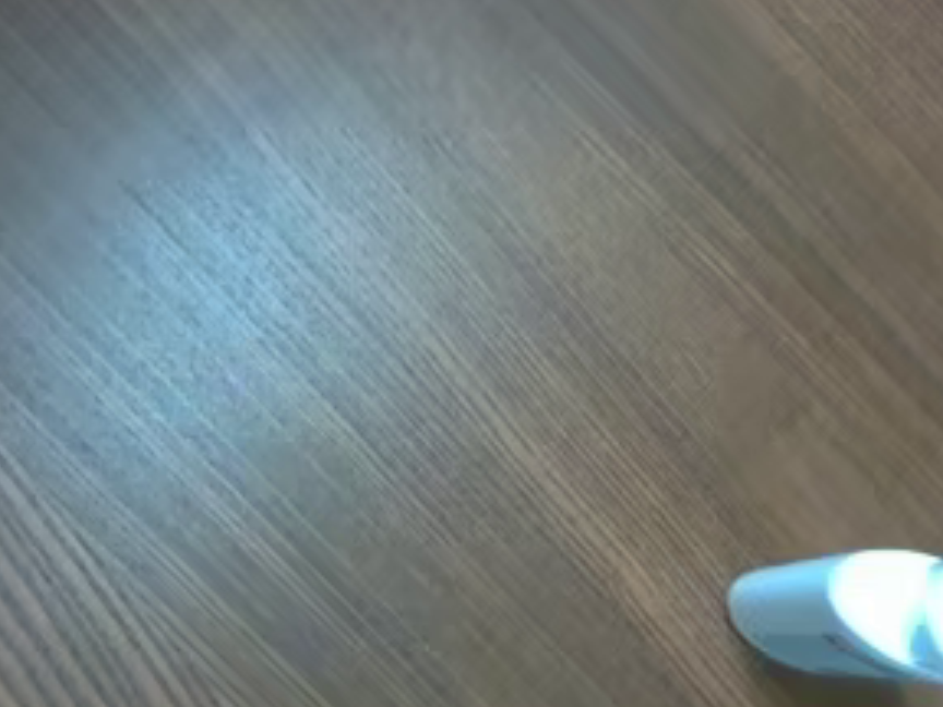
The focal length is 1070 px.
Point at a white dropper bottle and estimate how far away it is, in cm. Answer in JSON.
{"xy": [882, 610], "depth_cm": 28.2}
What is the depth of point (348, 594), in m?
0.35
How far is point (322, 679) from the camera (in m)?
0.35
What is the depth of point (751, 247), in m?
0.39
